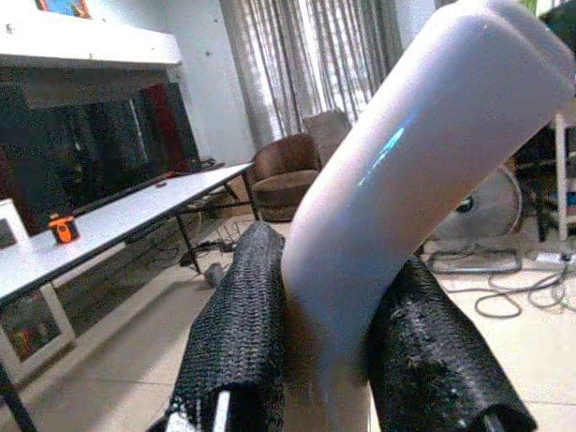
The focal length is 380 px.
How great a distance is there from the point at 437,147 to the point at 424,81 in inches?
0.44

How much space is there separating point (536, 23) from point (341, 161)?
1.52 inches

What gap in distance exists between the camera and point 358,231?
0.064 meters

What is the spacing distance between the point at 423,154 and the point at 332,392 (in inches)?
1.90

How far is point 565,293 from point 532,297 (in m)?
0.098

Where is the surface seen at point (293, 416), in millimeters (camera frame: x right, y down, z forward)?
(1, 41, 78)

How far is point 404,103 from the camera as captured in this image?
0.063 meters

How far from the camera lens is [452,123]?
0.200 feet

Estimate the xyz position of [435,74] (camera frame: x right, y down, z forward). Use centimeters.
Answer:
(2.4, -2.3, 6.2)

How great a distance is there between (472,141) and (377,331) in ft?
0.117

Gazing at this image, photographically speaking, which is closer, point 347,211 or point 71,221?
point 347,211

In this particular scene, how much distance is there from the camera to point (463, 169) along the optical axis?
0.208 feet

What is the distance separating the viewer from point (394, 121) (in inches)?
2.48

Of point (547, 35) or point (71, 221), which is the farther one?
point (71, 221)

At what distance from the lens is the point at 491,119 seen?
0.062m

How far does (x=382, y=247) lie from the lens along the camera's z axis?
65 mm

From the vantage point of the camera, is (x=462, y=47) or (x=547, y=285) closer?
(x=462, y=47)

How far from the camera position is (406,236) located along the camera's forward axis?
0.065 metres

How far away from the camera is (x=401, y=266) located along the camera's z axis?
0.068 metres

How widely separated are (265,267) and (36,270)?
114.4 cm

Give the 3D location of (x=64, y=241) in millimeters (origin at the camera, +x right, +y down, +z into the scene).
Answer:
(-713, 81, 1204)
